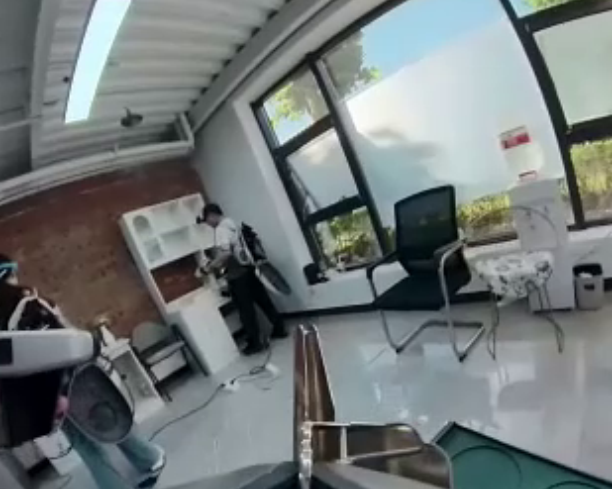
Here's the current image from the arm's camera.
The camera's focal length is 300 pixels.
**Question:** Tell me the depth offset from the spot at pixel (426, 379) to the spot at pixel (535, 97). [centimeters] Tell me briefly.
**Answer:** The spot at pixel (535, 97) sits 30 centimetres further back.

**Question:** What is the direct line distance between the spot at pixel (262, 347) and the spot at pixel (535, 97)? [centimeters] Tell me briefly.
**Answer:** My estimate is 321 centimetres.

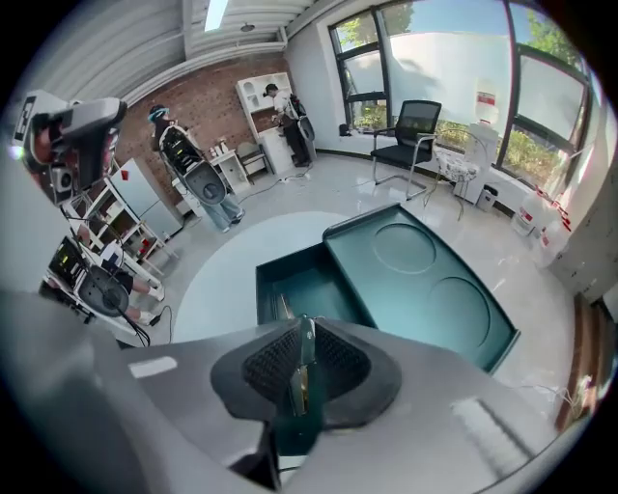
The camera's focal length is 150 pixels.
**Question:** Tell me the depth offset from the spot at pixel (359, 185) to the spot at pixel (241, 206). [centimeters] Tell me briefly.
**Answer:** The spot at pixel (241, 206) sits 41 centimetres further back.

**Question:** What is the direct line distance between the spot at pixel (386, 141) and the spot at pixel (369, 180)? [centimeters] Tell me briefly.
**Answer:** My estimate is 77 centimetres.

